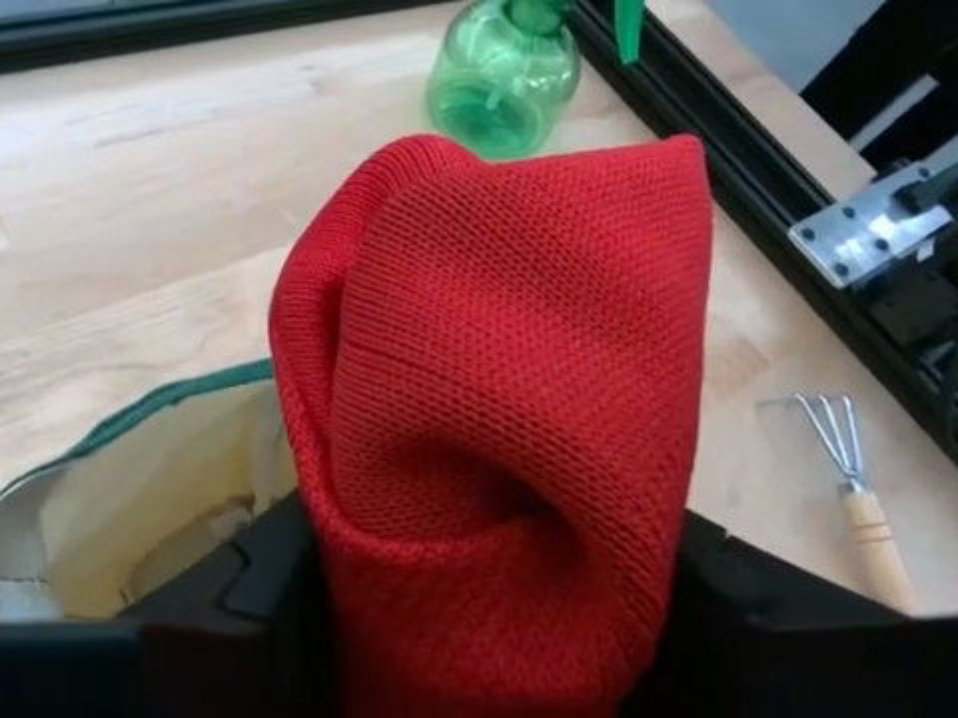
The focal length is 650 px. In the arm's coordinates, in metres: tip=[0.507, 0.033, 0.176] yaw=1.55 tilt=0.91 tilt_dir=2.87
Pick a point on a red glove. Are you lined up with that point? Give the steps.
Red glove: pixel (503, 399)
Where the gripper would land if lowered straight down: (448, 477)
Offset right in the image: about -0.013 m (measured in the arm's xy plane; from this camera angle, the point appears right of the landing spot)
Offset up in the image: about -0.009 m (measured in the arm's xy plane; from this camera angle, the point appears above the landing spot)
Image right, in the arm's axes = (cos(yaw), sin(yaw)) = (cos(1.55), sin(1.55)) = (0.021, 1.000)
Image up, in the arm's axes = (-sin(yaw), cos(yaw)) = (-1.000, 0.021)
Move = offset right * image right + offset up * image up = -0.013 * (0.021, 1.000) + (-0.009) * (-1.000, 0.021) = (0.009, -0.013) m
New position = tip + move = (0.507, 0.033) + (0.009, -0.013) = (0.516, 0.020) m
Length of the move = sqrt(0.009^2 + (-0.013)^2) = 0.016 m
Lined up (within 0.02 m)? 0.016 < 0.02, so yes
